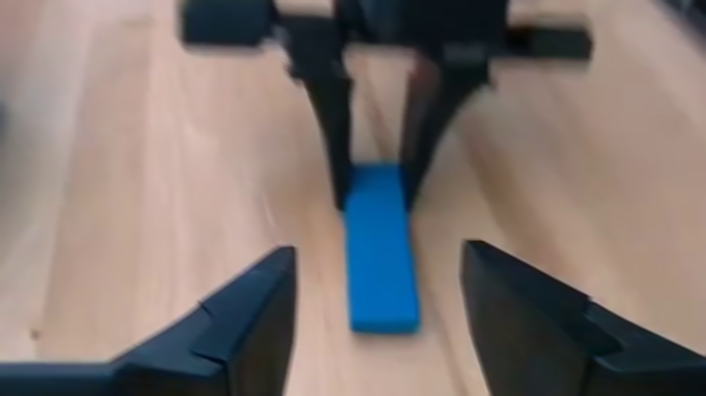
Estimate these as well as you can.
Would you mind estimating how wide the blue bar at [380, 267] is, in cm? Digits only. 3.0
